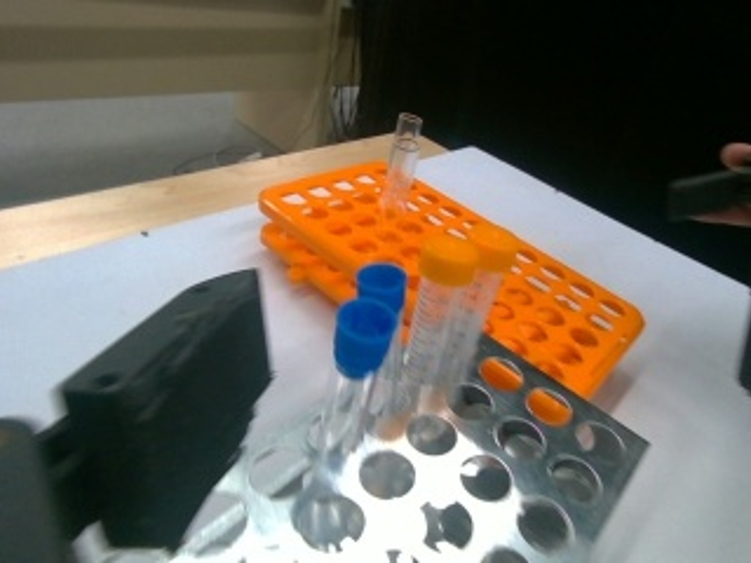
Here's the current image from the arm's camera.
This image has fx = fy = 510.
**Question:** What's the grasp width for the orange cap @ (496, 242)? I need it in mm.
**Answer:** 16 millimeters

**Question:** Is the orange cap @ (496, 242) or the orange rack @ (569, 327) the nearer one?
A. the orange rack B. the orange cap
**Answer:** B.

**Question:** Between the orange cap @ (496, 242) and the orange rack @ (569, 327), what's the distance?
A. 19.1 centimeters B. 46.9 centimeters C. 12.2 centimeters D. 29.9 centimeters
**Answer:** C.

